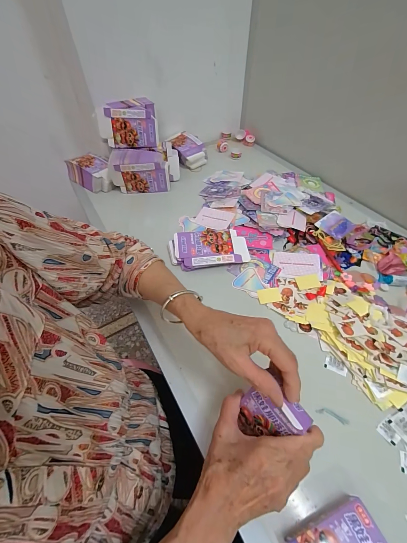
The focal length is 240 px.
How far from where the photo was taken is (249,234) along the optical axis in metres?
0.542

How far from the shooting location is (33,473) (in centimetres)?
19.8

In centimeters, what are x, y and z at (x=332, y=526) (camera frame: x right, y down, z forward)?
(13.1, 25.9, 24.5)

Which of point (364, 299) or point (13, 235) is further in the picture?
point (364, 299)

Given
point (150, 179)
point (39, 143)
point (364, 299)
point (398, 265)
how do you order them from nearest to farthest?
point (364, 299)
point (398, 265)
point (150, 179)
point (39, 143)

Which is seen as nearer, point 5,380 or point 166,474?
point 5,380

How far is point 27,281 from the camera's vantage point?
8.52 inches

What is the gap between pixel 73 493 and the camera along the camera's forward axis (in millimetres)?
223

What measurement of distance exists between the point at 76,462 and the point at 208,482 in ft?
0.424

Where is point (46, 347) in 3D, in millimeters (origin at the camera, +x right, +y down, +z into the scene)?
(-142, 69, 219)

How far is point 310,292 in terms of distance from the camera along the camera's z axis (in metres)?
0.442

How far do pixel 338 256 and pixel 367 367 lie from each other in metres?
0.230

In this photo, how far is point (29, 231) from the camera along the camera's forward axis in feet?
0.723

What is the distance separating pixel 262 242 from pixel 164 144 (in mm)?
390

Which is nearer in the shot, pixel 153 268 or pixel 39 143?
pixel 153 268

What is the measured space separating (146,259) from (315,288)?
308 millimetres

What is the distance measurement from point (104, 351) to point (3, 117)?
3.021ft

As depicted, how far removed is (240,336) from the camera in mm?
250

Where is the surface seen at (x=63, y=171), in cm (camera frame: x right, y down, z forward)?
(-52.1, -37.2, 89.9)

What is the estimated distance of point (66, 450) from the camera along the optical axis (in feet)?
0.738

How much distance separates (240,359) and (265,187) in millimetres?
504

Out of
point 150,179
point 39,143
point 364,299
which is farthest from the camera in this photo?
point 39,143

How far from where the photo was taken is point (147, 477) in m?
0.312
